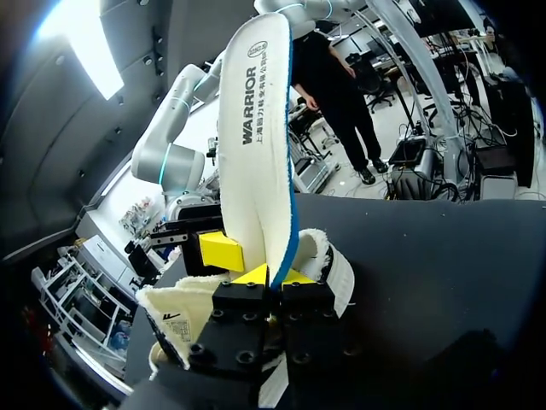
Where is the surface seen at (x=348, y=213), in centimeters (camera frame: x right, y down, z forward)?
(9.2, 1.6, 21.3)

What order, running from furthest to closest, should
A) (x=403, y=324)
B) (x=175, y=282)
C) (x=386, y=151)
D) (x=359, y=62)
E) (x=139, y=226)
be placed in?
(x=139, y=226)
(x=359, y=62)
(x=386, y=151)
(x=175, y=282)
(x=403, y=324)

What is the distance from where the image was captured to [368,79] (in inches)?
91.82

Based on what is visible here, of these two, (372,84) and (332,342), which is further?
(372,84)

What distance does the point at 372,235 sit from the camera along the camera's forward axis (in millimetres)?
164

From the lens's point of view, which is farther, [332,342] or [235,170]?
[235,170]

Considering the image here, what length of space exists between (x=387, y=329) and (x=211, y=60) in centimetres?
561.0

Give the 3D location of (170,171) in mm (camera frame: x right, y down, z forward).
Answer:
(-223, -63, 337)

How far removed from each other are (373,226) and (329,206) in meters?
0.088

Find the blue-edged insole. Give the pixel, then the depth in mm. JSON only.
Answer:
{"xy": [255, 145], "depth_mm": 98}

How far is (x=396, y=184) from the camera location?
0.855 meters

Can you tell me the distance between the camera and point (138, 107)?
2996mm

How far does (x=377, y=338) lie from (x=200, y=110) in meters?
5.443

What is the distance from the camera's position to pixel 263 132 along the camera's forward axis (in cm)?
9.2

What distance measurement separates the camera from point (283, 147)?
0.083 m

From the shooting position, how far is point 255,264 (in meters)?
0.117

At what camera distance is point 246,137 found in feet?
0.332

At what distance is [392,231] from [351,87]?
4.537ft
